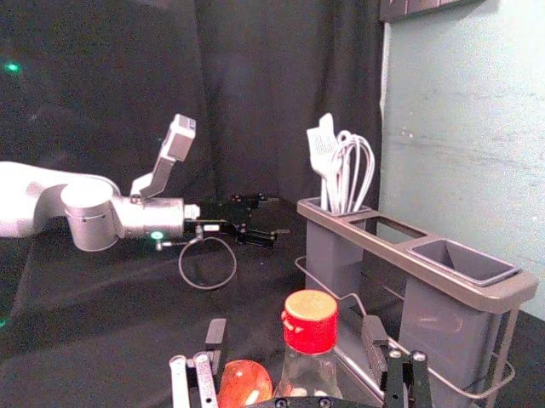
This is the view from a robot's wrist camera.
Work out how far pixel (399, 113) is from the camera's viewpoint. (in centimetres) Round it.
92

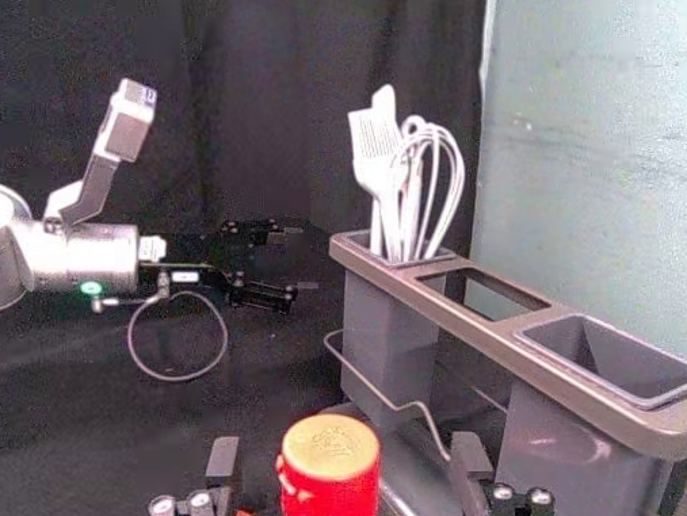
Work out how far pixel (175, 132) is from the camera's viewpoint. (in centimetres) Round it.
81

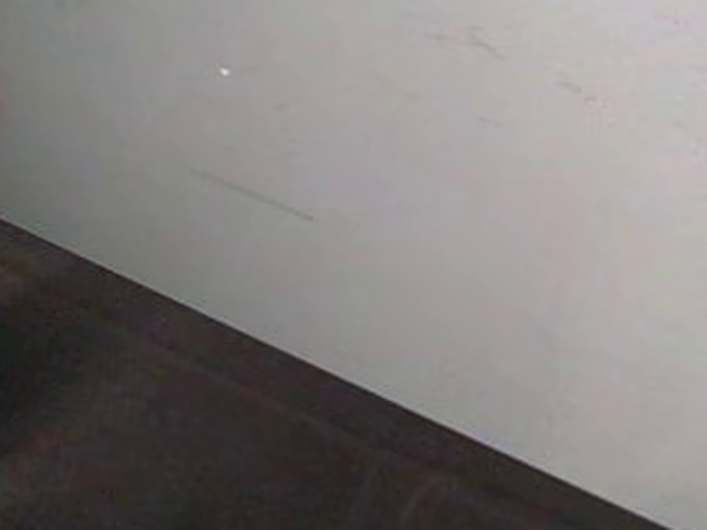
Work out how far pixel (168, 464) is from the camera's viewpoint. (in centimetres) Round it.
34

